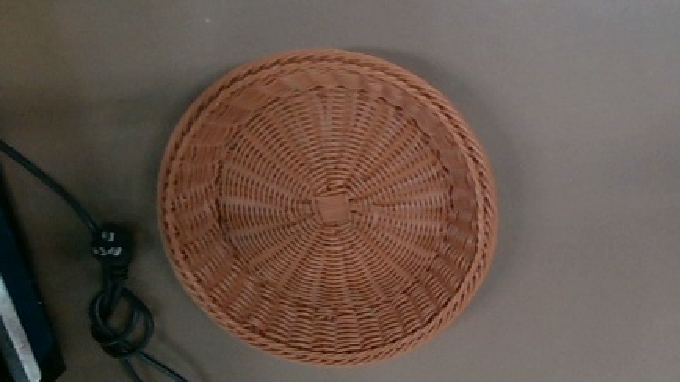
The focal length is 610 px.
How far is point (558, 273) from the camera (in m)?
0.61
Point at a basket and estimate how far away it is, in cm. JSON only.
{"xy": [328, 193], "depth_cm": 56.5}
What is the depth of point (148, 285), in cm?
60.8
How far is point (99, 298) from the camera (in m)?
0.59
